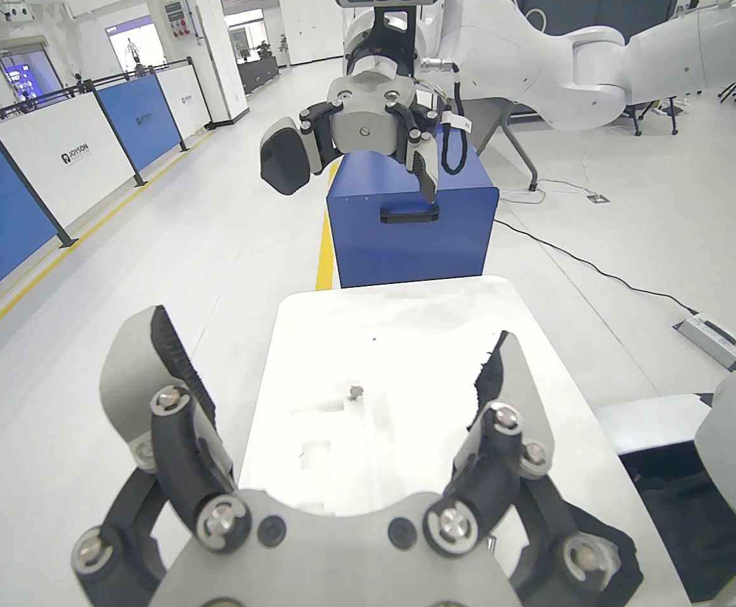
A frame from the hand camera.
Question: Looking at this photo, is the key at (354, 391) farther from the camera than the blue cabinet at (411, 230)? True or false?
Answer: False.

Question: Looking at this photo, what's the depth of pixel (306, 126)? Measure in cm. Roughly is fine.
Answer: 25 cm.

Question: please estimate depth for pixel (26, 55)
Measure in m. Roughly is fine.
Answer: 3.84 m.

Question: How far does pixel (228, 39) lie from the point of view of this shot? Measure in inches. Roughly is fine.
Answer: 198 in.

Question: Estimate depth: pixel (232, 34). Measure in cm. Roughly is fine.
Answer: 569 cm.

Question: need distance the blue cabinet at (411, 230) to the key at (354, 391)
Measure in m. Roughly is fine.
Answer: 0.44 m.

